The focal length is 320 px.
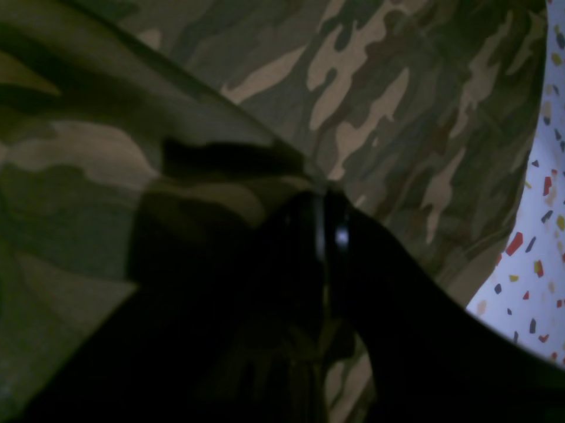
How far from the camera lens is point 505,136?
0.655 ft

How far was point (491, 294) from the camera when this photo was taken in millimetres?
188

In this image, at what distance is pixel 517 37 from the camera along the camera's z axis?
0.683 ft

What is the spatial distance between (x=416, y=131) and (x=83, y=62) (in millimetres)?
155

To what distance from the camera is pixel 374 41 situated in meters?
0.169

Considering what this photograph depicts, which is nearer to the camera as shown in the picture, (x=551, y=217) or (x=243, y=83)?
(x=243, y=83)

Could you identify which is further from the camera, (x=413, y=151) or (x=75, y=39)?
(x=413, y=151)

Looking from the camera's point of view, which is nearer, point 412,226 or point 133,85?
point 133,85

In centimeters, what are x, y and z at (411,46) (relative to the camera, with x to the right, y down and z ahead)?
(7.4, -9.5, 17.8)

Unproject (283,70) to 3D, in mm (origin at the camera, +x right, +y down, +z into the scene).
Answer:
(1, -66, 151)

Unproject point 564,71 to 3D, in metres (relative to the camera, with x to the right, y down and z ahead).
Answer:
(0.226, -0.113, 0.232)

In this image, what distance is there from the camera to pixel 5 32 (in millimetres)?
107

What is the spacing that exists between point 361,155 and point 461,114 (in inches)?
3.17

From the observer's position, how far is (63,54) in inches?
4.41

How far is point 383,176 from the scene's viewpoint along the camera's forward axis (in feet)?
0.548

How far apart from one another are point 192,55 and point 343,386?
161 millimetres

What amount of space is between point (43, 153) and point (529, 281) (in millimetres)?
270

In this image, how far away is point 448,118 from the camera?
185 mm

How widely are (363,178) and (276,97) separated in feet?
0.191

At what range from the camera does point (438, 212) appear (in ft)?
0.583

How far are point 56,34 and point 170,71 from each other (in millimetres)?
35
